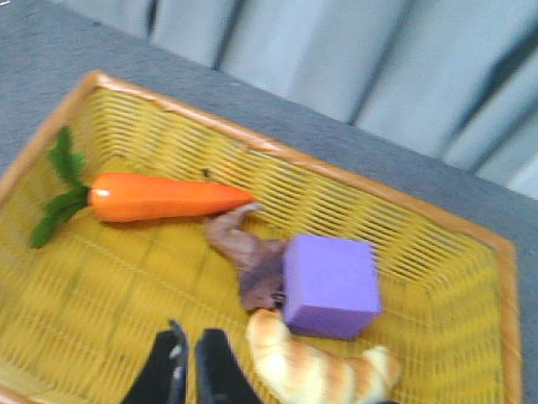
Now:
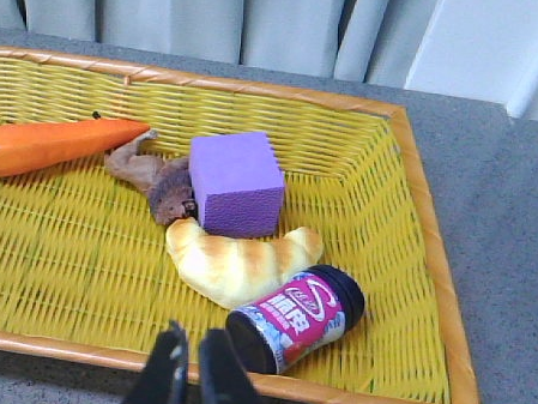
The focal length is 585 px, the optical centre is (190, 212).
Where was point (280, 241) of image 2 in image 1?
[361, 362]
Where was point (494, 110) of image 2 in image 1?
out of view
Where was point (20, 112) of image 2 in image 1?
[134, 149]
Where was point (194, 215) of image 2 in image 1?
[280, 309]
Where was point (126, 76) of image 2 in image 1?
[245, 143]
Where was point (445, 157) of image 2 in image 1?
[536, 281]
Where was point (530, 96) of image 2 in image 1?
out of view
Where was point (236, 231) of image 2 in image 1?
[317, 332]
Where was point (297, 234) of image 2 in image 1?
[378, 357]
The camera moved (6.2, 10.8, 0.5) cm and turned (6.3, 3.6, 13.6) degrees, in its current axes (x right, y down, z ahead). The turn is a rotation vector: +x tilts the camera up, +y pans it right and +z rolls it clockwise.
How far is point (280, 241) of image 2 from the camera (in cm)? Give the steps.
Match in image 1: (361, 362)
Lens distortion: small
With the camera's turn undone = (361, 362) rotated by (-6.3, -3.6, -13.6) degrees = (365, 387)
Parallax in y = 387 - 241 = 146 px
Pixels from centre = 387 - 212 = 175 px
Depth = (focal length · move down - pixels from centre · move ahead) / parallax = (585 · 10.8 - 175 · 0.5) / 146 = (6318 - 87.5) / 146 = 6230.5 / 146 = 42.7 cm
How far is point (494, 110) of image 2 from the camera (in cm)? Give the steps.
Match in image 1: out of view, so can't triangulate
Depth by eye ≈ 65.0 cm
